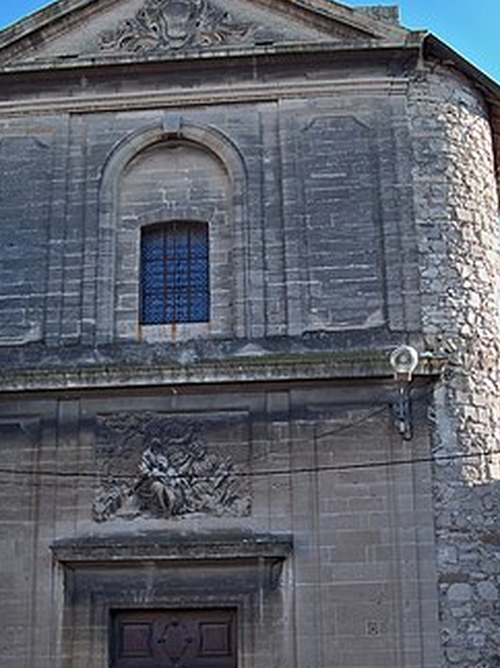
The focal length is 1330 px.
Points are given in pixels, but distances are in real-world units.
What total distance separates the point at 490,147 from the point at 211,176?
424cm

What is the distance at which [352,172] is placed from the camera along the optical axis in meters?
18.8

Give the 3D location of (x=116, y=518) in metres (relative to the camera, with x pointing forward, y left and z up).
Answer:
(17.12, 1.73, -2.39)

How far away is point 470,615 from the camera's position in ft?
54.1

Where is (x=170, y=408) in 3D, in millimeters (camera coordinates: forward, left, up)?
(17568, 1053, -984)

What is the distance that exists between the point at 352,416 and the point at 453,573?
7.80 ft

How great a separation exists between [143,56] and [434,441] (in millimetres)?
6983

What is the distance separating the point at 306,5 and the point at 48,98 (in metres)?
3.96

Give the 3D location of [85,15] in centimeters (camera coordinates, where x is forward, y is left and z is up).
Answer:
(1987, 244, 470)

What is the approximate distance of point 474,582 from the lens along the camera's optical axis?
54.6 ft

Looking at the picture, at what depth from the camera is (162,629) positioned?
1679cm

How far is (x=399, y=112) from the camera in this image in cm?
1911

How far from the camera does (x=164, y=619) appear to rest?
16.8 meters

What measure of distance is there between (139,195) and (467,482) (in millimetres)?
6187

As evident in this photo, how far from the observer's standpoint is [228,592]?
16670 mm

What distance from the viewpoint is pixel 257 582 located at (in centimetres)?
1666

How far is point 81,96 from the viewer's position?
766 inches

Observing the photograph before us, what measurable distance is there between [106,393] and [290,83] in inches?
208
